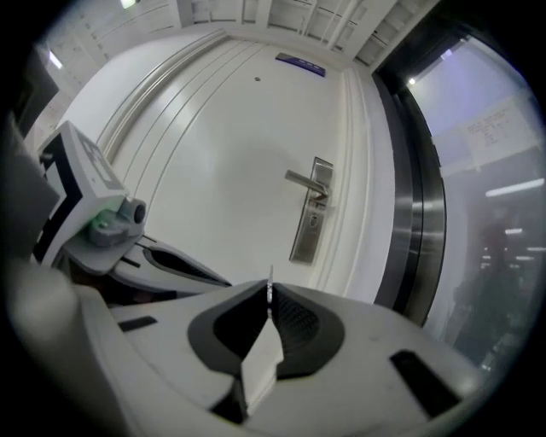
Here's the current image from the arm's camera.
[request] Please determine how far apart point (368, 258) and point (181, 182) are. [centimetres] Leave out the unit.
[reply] 61.0
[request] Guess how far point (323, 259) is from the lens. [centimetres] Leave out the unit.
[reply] 33.3
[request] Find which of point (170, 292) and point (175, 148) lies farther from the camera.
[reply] point (175, 148)
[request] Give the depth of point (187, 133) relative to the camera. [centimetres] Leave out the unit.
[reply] 31.8
